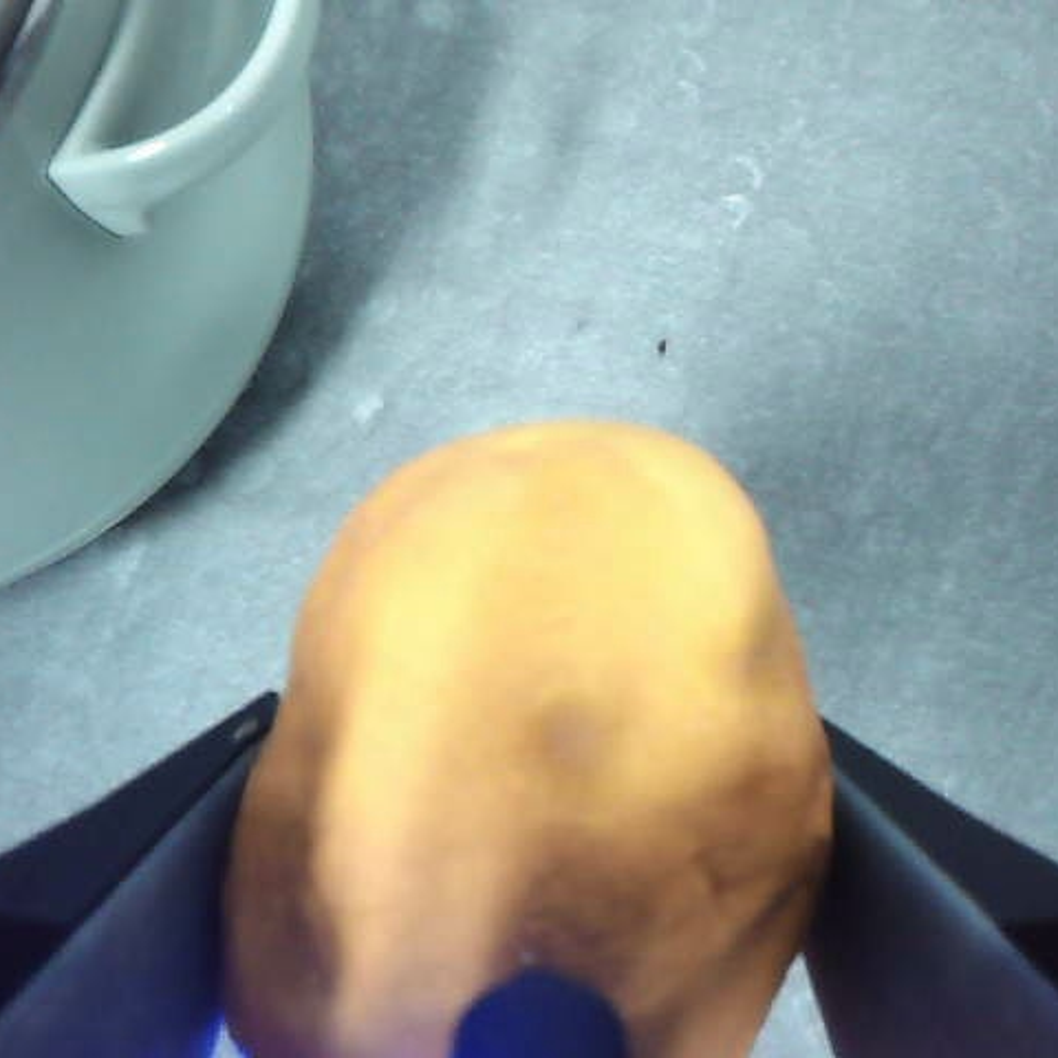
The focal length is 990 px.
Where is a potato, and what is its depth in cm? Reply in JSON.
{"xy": [541, 752], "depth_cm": 8.0}
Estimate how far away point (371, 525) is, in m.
0.097
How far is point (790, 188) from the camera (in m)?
0.290
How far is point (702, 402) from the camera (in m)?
0.281
